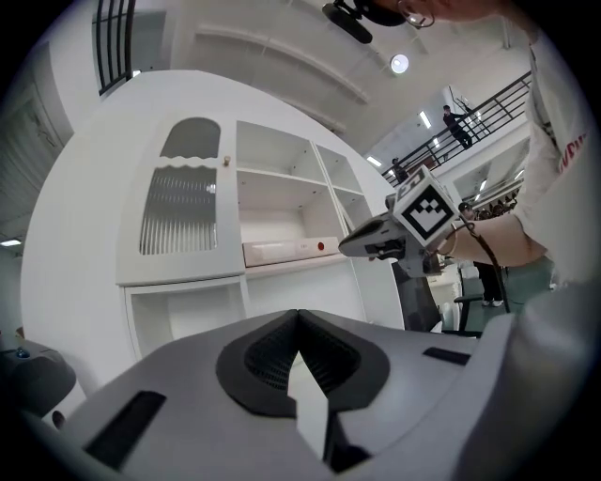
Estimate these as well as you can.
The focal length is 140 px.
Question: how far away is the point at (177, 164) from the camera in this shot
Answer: 0.288 meters

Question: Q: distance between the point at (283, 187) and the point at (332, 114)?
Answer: 5.128 meters

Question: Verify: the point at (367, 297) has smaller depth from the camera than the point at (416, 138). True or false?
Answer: true

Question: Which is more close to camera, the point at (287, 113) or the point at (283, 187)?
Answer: the point at (283, 187)

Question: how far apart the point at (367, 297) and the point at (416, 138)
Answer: 6.454 meters

